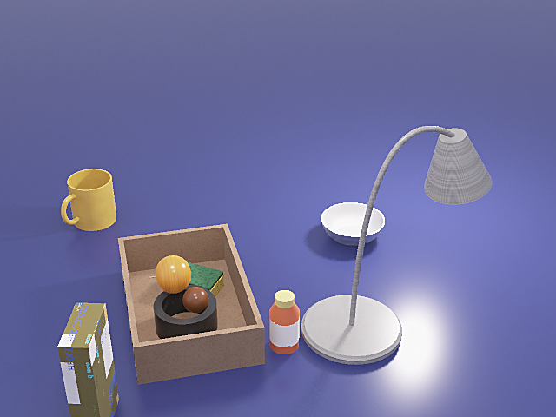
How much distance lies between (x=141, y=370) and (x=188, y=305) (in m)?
0.136

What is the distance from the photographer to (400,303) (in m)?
1.398

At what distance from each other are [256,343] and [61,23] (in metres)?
1.783

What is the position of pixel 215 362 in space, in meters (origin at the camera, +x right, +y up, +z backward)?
(-0.096, -0.239, -1.241)

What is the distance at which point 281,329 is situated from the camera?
125.9 cm

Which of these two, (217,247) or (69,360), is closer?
(69,360)

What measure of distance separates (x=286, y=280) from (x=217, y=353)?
0.865 feet

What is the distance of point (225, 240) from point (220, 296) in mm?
111

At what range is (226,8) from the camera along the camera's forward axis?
2.787 meters

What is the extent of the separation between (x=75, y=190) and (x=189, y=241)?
0.867 feet

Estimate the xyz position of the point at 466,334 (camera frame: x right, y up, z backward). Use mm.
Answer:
(309, -208, -1329)

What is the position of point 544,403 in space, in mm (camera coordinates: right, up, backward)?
(393, -288, -1199)

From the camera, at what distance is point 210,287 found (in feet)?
4.510

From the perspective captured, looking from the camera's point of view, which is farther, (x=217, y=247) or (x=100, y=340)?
(x=217, y=247)

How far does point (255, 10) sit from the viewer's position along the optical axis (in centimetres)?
276.2

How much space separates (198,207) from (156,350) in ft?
1.689

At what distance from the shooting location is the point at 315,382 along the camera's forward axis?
48.53 inches

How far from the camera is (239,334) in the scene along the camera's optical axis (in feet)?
4.011

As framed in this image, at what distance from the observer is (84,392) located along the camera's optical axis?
3.497 ft

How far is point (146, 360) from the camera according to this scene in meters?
1.206
